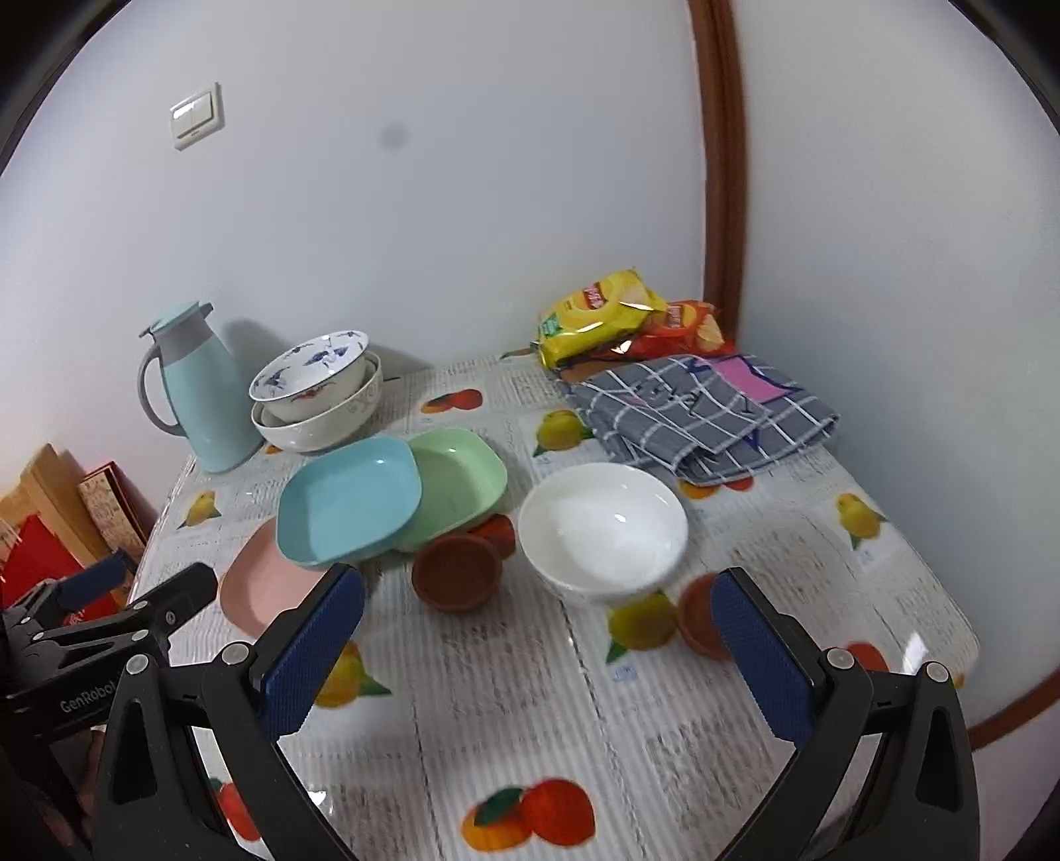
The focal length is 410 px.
To move the grey cloth at 719,420 toward the middle of the image, do I slide it right or left?
Answer:
left
Imagine wiping the image blank with a sideways stroke beginning at the right border. Does the grey cloth at 719,420 vanish ahead of the centre point?
Answer:
yes
